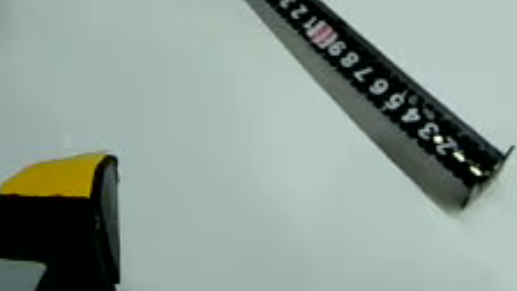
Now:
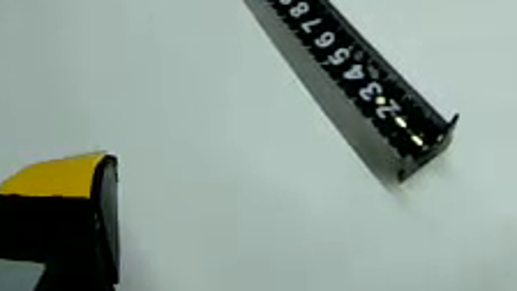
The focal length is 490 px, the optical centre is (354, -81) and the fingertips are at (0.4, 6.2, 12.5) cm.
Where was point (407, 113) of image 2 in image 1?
[464, 148]
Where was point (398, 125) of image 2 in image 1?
[457, 159]
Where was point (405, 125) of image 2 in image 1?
[463, 159]
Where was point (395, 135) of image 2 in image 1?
[457, 168]
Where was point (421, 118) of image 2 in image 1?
[477, 151]
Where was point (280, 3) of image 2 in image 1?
[330, 54]
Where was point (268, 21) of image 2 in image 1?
[320, 72]
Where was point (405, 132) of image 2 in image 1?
[464, 165]
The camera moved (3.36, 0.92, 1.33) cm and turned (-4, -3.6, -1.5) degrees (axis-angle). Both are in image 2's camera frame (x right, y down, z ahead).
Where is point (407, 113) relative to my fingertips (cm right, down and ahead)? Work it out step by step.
In image 1: (464, 148)
Lens distortion: too large to triangulate
Estimated depth ≈ 16.3 cm
Right of the camera ≈ 1.9 cm
Down from the camera ≈ 6.9 cm
From the fingertips = (right, down, depth) - fingertips = (1.9, 6.9, 16.3) - (0.4, 6.2, 12.5) = (1.5, 0.7, 3.8) cm
Between the fingers? no
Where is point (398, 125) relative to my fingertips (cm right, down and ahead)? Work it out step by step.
In image 1: (457, 159)
Lens distortion: too large to triangulate
Estimated depth ≈ 16.0 cm
Right of the camera ≈ 1.5 cm
Down from the camera ≈ 7.2 cm
From the fingertips = (right, down, depth) - fingertips = (1.5, 7.2, 16.0) - (0.4, 6.2, 12.5) = (1.1, 1.0, 3.5) cm
Between the fingers? no
